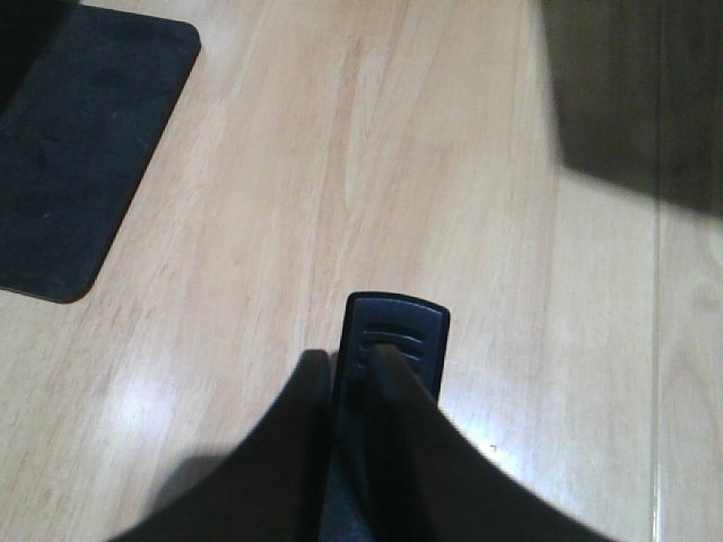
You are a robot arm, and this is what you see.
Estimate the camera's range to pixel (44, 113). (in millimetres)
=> 276 mm
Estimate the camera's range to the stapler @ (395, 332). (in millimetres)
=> 162 mm
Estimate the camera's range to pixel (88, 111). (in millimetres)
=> 277 mm
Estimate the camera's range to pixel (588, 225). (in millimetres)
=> 253 mm
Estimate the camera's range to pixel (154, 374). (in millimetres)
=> 236 mm
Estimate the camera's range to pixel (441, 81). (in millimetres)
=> 287 mm
